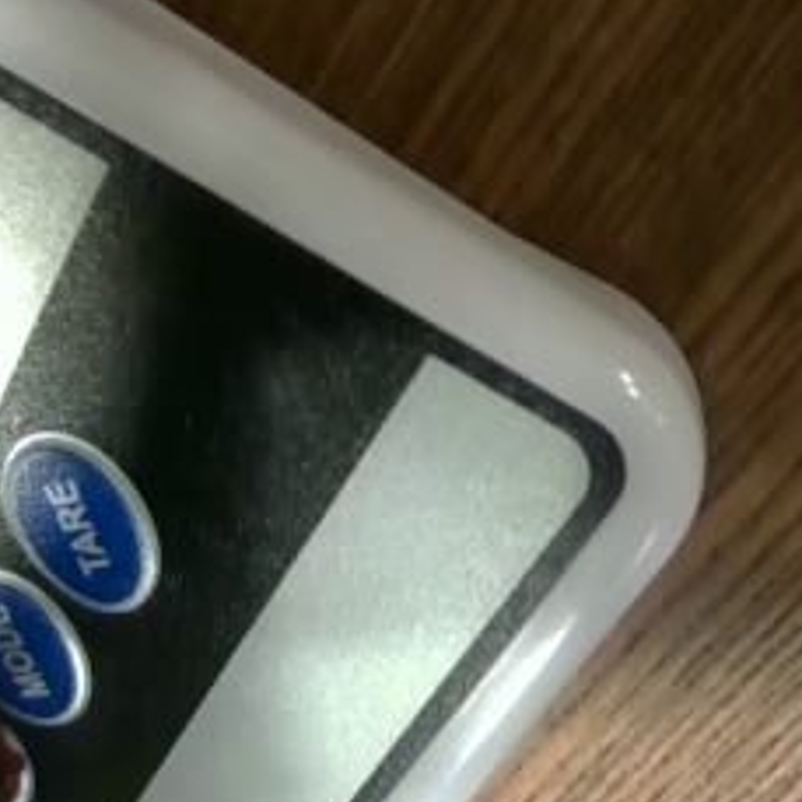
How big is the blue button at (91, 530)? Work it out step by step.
Real size: about 1.5 cm
Edges: (11, 450), (150, 589)
Size in the image = sqrt((150 - 11)^2 + (589 - 450)^2) = 197 px
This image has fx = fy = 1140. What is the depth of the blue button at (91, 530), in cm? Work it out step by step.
Distance = focal length * real size / size in the image = 1140 * 1.5 / 197 = 8.7 cm
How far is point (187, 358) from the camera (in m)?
0.08
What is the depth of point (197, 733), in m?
0.09
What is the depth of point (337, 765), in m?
0.09
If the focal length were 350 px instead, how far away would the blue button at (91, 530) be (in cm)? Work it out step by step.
Distance = focal length * real size / size in the image = 350 * 1.5 / 197 = 2.7 cm
